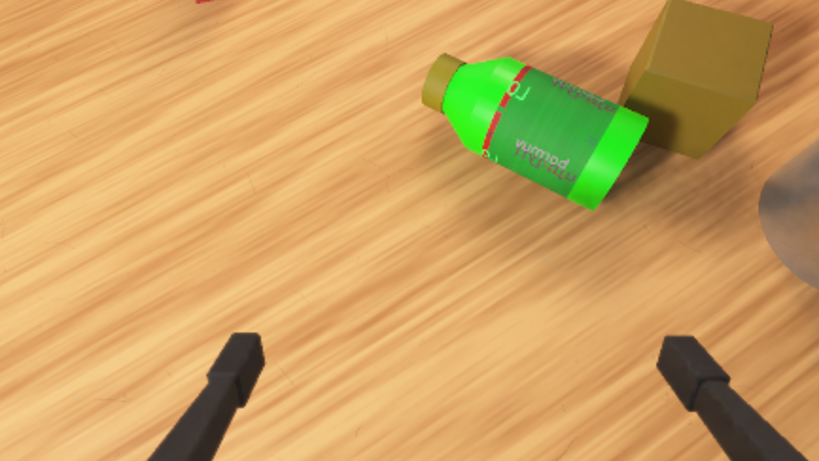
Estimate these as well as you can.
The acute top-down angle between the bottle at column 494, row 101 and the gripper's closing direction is 32 deg.
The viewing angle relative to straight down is 23 deg.
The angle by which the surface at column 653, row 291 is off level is 0 deg.
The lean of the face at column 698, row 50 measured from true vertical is 90 deg.
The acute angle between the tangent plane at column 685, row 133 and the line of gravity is 0 deg.
